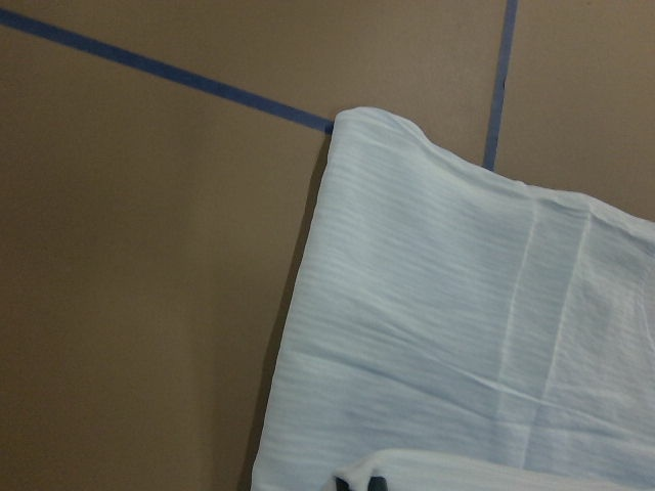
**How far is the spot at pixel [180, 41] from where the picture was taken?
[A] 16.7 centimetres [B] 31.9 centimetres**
B

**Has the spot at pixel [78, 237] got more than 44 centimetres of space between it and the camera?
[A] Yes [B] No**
B

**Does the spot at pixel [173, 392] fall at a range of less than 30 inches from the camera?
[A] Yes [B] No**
A

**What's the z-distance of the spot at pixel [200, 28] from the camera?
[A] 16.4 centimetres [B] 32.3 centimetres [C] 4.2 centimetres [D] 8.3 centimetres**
B

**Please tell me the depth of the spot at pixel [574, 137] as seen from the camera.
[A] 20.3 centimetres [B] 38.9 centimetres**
B

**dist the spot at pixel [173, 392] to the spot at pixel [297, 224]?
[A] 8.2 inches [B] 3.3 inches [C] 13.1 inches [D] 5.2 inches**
D

